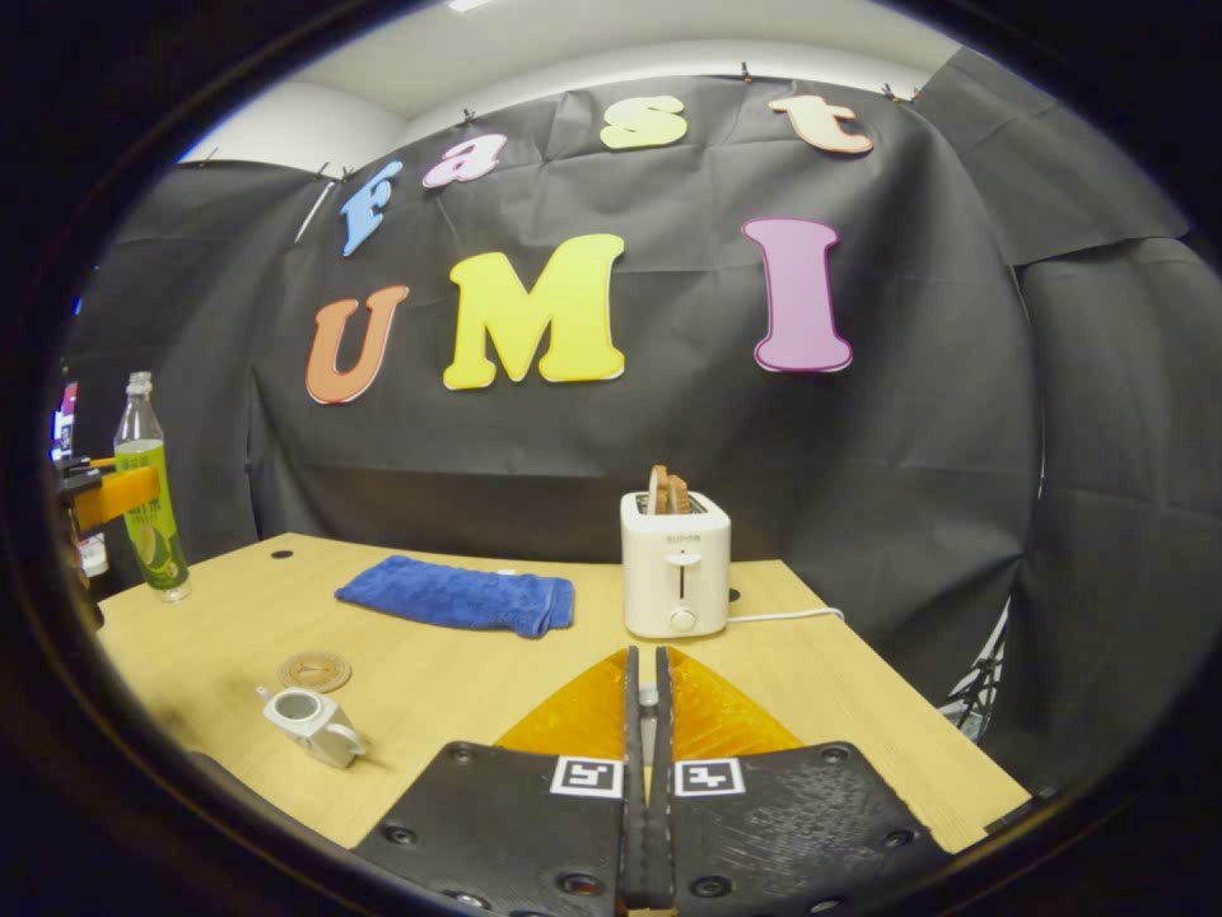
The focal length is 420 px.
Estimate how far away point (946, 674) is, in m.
0.64
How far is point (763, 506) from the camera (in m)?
0.66
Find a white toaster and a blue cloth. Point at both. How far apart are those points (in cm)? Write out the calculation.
White toaster: at (676, 545), depth ~ 42.9 cm
Blue cloth: at (432, 594), depth ~ 52.0 cm
Offset in the image plane ~ 34.2 cm
Depth offset = 52.0 - 42.9 = 9.1 cm
Distance = sqrt(offset in the image plane**2 + depth offset**2) = sqrt(34.2**2 + 9.1**2) = 35.4 cm
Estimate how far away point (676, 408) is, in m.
0.62
